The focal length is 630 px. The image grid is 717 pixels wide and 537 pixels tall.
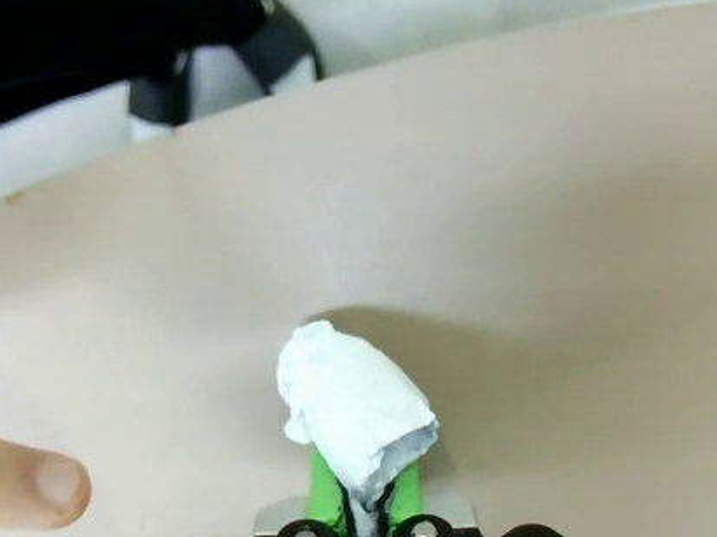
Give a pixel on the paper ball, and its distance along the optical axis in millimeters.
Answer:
(355, 407), 125 millimeters

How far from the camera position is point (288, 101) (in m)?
0.15

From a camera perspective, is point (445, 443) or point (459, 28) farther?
point (459, 28)

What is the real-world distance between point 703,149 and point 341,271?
9.2 cm

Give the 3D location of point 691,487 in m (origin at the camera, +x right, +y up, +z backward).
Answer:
(0.090, -0.057, -0.149)

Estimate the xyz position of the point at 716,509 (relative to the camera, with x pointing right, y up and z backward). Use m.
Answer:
(0.100, -0.065, -0.149)

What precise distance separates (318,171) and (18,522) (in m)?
0.10

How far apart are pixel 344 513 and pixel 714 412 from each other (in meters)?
0.10

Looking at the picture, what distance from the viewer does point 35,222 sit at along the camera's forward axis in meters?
0.17

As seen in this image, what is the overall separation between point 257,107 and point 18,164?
47.79 inches

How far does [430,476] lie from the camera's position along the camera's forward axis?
16.5 cm

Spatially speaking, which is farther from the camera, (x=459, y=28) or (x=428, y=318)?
(x=459, y=28)

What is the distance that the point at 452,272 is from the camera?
151 millimetres

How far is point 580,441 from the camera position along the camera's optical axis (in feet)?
0.50

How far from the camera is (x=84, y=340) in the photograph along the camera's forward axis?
0.18 metres

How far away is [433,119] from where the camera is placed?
14.3cm

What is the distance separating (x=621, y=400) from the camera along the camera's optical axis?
5.85 inches

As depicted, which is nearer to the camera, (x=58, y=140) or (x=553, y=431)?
(x=553, y=431)
